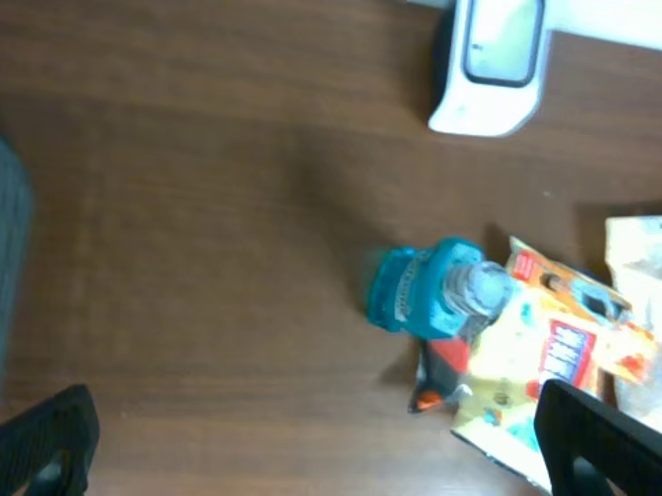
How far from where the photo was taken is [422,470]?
42.2cm

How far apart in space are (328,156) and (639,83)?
38.5cm

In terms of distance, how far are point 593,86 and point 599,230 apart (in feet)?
0.55

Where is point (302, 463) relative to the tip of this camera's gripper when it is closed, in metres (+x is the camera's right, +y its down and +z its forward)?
(-0.022, 0.161, 0.306)

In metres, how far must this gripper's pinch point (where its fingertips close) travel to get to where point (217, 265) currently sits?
0.33

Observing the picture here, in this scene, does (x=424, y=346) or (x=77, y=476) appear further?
(x=424, y=346)

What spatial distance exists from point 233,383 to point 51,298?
0.17m

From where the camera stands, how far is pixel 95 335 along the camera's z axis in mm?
380

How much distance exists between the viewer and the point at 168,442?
38.1cm

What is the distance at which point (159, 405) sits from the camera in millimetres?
383

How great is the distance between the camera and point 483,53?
0.41m

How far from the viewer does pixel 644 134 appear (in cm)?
51.9

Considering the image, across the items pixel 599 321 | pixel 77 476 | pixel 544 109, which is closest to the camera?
pixel 77 476

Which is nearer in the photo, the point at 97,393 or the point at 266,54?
the point at 97,393

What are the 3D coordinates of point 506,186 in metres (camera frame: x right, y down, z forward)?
(0.185, -0.065, 0.476)

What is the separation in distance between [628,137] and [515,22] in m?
0.22

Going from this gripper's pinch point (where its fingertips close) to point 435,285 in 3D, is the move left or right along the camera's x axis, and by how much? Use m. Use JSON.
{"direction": "right", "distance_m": 0.073}

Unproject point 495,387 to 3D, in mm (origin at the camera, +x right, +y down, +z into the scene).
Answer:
(153, 131, 420)

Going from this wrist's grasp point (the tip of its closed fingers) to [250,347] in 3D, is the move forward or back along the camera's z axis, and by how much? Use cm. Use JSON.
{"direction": "forward", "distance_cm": 30.9}

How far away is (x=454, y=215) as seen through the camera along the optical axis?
460 millimetres

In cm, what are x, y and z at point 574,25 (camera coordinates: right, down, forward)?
(27.7, -25.4, 51.4)

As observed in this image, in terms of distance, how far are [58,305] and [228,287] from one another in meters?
0.14

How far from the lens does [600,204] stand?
0.49 metres

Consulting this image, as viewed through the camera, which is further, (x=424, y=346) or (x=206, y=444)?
(x=424, y=346)

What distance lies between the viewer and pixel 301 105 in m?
0.44

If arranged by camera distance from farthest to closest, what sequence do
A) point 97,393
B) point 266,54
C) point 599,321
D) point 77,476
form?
point 266,54, point 599,321, point 97,393, point 77,476

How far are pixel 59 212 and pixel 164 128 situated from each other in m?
0.12
